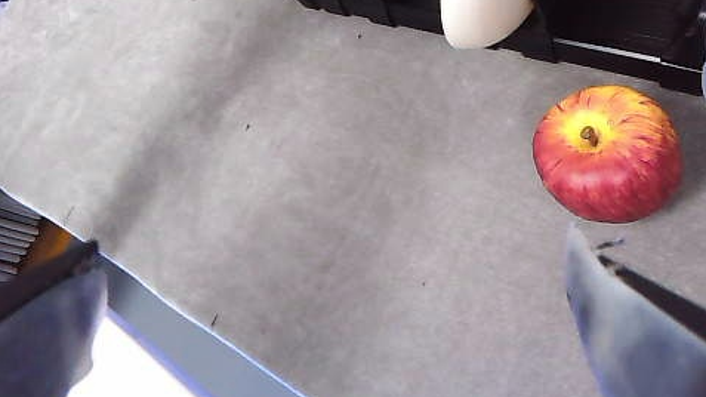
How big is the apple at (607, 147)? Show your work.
Physical size ~ 7.2 cm
Endpoints: (607, 85), (607, 222)
Size in the image = 222 - 85 = 137 px
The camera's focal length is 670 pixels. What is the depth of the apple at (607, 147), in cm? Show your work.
Depth = focal length * physical size / size in the image = 670 * 7.2 / 137 = 35.2 cm
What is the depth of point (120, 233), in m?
0.594
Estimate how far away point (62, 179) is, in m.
0.667
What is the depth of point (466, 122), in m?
0.459
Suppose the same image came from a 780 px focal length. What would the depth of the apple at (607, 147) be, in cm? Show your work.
Depth = focal length * physical size / size in the image = 780 * 7.2 / 137 = 41.0 cm
